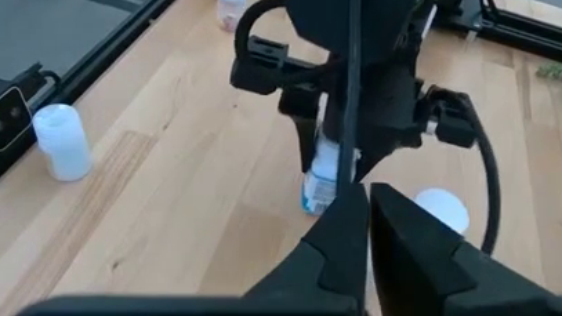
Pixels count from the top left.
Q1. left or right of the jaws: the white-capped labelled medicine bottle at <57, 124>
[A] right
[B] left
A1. B

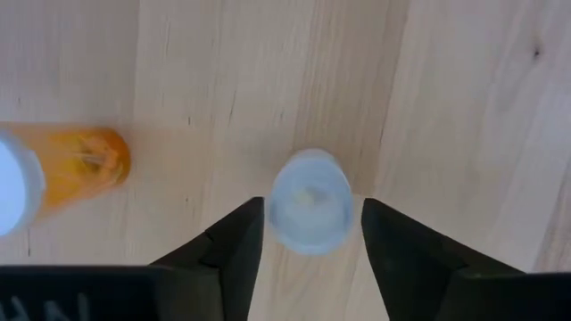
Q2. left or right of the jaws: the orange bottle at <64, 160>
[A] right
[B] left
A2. B

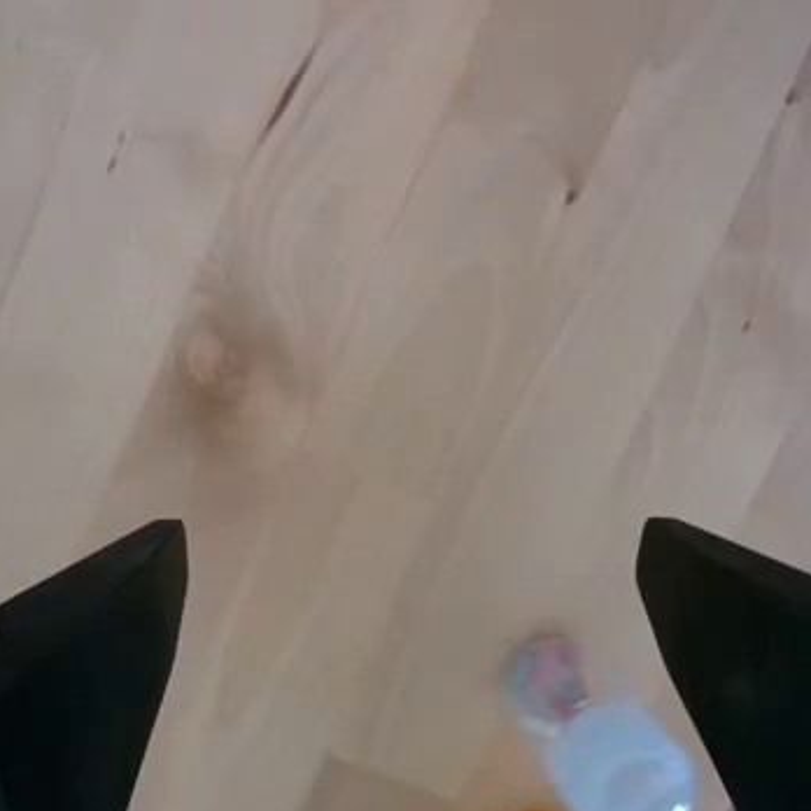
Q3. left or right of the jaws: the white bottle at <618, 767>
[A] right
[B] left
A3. A

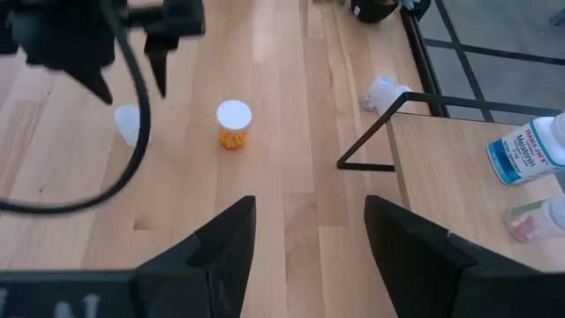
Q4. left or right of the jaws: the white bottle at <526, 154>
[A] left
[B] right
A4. B

